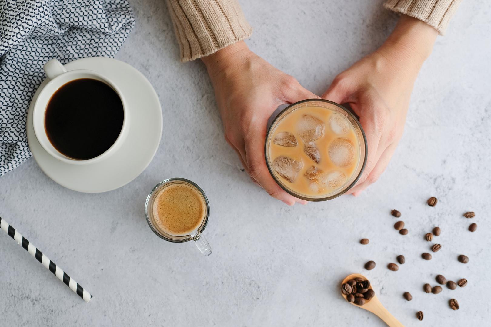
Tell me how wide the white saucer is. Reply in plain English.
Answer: Best guess: 5.8 in.
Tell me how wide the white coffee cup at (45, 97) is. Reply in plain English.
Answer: Best guess: 3.7 in.
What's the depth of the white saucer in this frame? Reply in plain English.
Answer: Estimated at 19.6 in.
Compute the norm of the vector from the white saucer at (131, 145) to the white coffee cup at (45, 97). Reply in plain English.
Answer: 3.9 in
